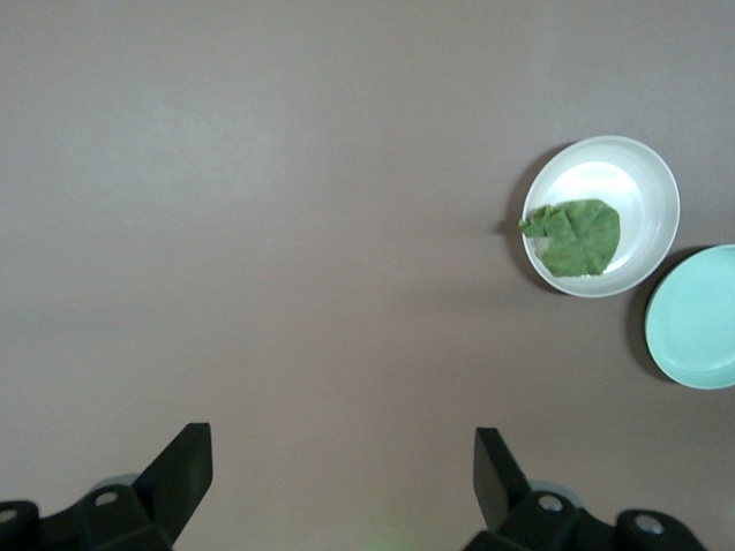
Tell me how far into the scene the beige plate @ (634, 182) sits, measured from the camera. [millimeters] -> Around 557 mm.
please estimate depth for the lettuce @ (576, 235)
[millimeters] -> Roughly 560 mm.
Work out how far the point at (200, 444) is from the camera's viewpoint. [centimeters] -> Maybe 14.0 cm.
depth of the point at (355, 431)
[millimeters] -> 627 mm, roughly.
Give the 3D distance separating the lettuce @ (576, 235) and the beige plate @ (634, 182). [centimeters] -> About 9.8 cm apart.
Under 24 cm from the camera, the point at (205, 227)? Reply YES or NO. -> NO
